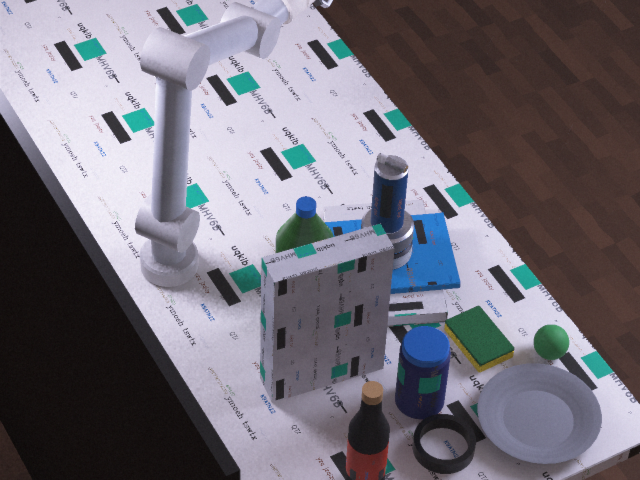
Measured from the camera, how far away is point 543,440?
2871 millimetres

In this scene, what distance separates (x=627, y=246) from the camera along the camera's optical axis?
4042 mm

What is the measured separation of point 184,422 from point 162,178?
603 millimetres

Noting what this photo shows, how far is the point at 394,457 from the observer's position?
9.336 ft

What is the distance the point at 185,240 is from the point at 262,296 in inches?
10.46

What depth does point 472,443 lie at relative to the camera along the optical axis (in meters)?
2.84

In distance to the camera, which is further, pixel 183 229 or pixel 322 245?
pixel 183 229

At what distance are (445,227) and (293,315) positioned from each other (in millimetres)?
445

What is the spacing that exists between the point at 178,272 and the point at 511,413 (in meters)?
0.58

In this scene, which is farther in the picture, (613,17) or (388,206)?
(613,17)

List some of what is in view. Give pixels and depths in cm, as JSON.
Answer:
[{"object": "jar", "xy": [422, 372], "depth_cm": 280.1}, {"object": "bottle", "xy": [368, 437], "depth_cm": 268.4}]

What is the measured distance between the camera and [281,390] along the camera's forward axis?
289.2 centimetres

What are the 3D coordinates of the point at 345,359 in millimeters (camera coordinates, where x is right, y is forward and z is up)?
(39, 2899, -185)

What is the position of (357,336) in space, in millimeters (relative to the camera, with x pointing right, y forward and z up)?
(57, 2868, -148)

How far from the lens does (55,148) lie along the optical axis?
128.32 inches

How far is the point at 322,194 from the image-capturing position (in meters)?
3.21

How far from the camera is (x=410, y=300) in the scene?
9.912 ft

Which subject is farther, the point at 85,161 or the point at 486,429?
the point at 85,161
